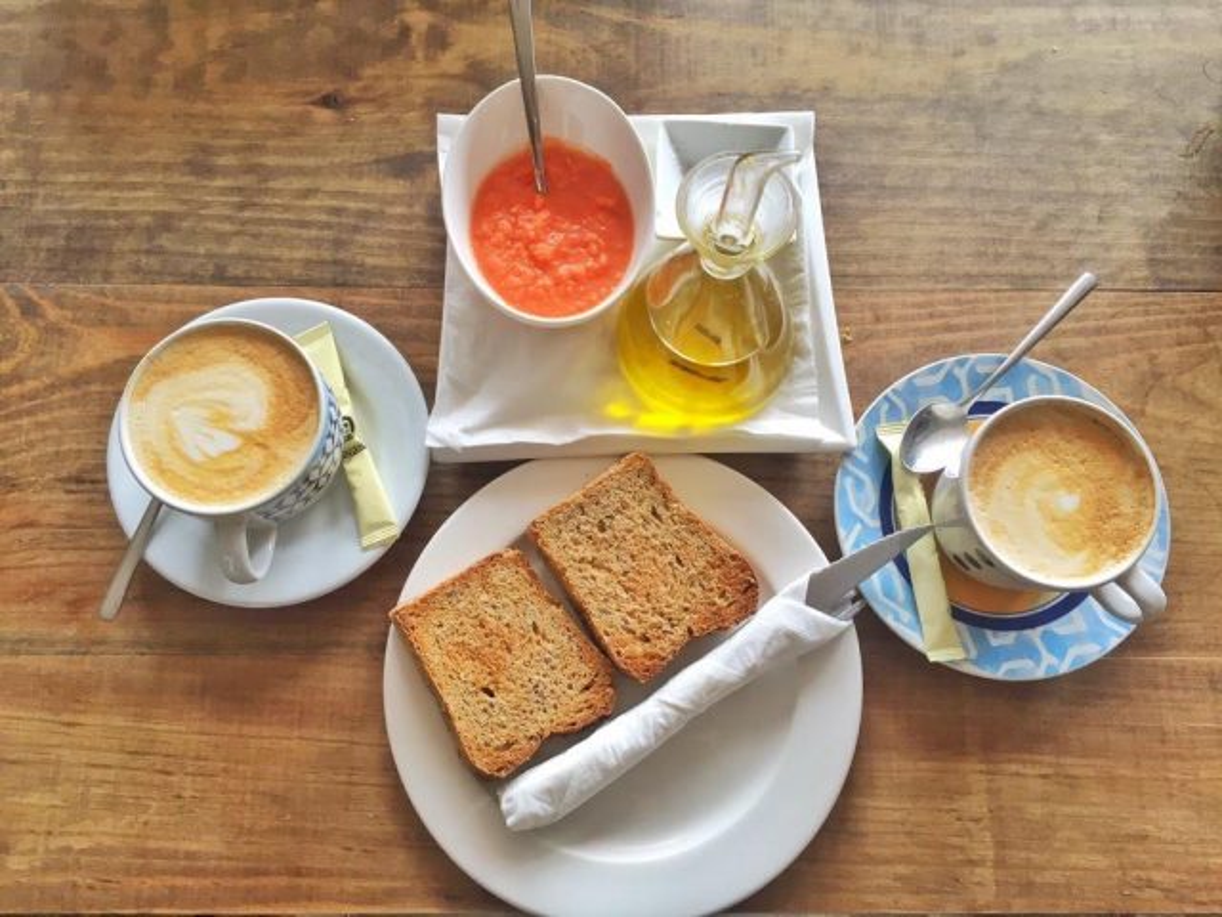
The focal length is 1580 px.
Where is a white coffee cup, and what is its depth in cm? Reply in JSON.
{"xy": [281, 478], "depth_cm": 68.0}
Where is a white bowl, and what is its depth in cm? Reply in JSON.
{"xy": [510, 136], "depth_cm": 72.7}
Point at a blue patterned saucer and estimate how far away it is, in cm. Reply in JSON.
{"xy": [982, 633], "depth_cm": 71.2}
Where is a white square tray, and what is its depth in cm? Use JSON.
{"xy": [581, 365], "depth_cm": 73.4}
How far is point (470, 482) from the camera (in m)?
0.742
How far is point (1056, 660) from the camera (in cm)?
70.8
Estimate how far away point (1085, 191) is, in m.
0.780
